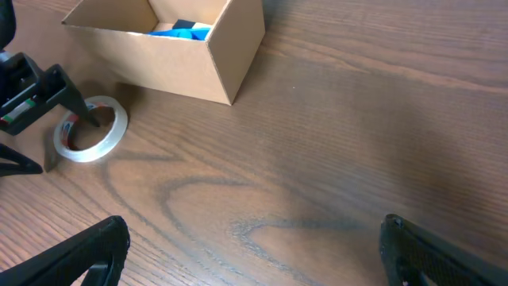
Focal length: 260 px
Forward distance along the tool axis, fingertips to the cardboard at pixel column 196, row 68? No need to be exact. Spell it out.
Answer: Two hundred eleven millimetres
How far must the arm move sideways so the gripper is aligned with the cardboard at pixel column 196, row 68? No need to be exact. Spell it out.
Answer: Sixty-one millimetres to the left
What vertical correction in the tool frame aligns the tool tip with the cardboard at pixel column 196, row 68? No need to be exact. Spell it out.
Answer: Twenty-eight millimetres up
